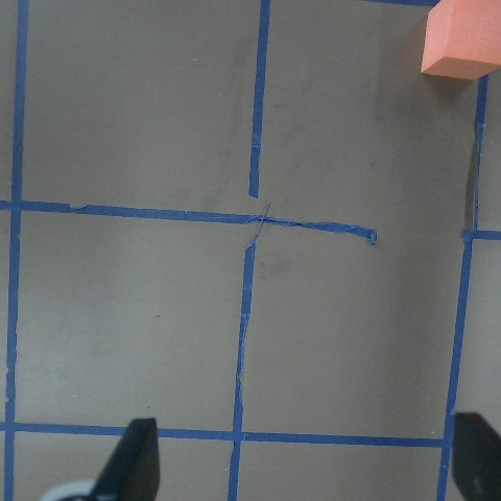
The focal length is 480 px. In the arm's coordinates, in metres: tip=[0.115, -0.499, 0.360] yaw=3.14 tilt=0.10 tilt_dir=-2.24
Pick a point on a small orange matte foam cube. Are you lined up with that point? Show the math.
Small orange matte foam cube: pixel (467, 30)
Spot straight below the gripper: (259, 298)
Gap right in the image ≈ 0.198 m
Gap up in the image ≈ 0.254 m
Image right, in the arm's axes = (cos(yaw), sin(yaw)) = (cos(3.14), sin(3.14)) = (-1.000, 0.002)
Image up, in the arm's axes = (-sin(yaw), cos(yaw)) = (-0.002, -1.000)
Move = gap right · image right + gap up · image up = 0.198 · (-1.000, 0.002) + 0.254 · (-0.002, -1.000) = (-0.199, -0.254) m
Goal = tip + move = (0.115, -0.499) + (-0.199, -0.254) = (-0.084, -0.753) m
Length of the move = √((-0.199)² + (-0.254)²) = 0.323 m
Lined up (within 0.02 m)? 0.323 ≥ 0.02, so no
